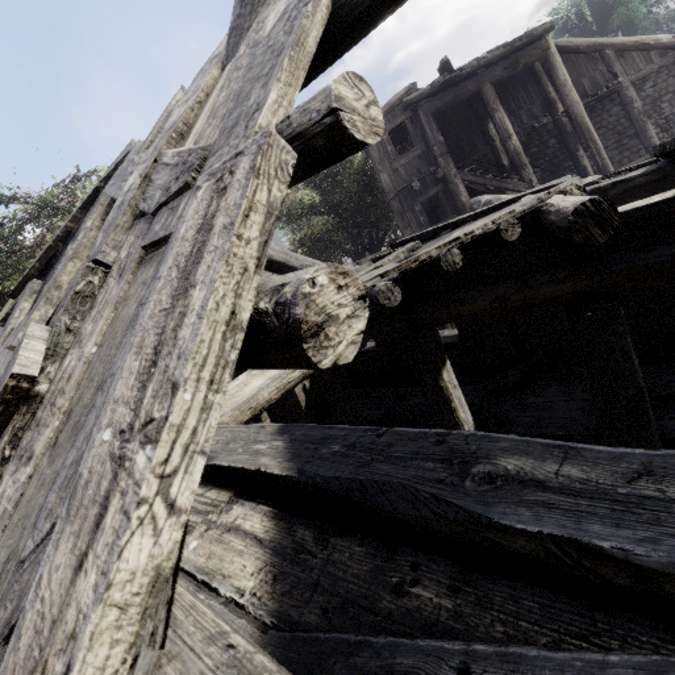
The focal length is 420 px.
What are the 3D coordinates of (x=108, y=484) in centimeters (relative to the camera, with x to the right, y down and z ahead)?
(-45, 29, 86)

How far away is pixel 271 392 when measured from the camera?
4024mm

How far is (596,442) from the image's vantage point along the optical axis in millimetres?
5863

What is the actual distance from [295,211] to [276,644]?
19133 mm

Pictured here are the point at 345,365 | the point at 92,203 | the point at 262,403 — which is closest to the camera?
the point at 262,403

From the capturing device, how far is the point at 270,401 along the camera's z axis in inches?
159

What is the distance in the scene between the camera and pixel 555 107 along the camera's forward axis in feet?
50.4

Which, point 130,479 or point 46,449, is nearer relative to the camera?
point 130,479

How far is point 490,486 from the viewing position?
4.27 feet

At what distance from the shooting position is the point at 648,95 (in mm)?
14878

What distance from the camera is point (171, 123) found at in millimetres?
2663

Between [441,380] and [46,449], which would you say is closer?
[46,449]

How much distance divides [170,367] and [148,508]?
0.84 ft

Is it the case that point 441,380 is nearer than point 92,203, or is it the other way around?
point 92,203

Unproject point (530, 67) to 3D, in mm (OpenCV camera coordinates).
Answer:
(7376, -10325, 15193)

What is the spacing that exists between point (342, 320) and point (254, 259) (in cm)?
24

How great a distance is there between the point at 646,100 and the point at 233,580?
20.3 m

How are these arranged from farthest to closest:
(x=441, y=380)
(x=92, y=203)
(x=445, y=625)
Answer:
(x=441, y=380)
(x=92, y=203)
(x=445, y=625)

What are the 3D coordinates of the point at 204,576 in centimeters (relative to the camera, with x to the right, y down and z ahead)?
(-52, 93, 175)

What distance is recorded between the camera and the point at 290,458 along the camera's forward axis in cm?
208

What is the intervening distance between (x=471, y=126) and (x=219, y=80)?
16.2 meters

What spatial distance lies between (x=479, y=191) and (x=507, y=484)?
1749 cm

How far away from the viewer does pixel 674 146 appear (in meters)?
5.14
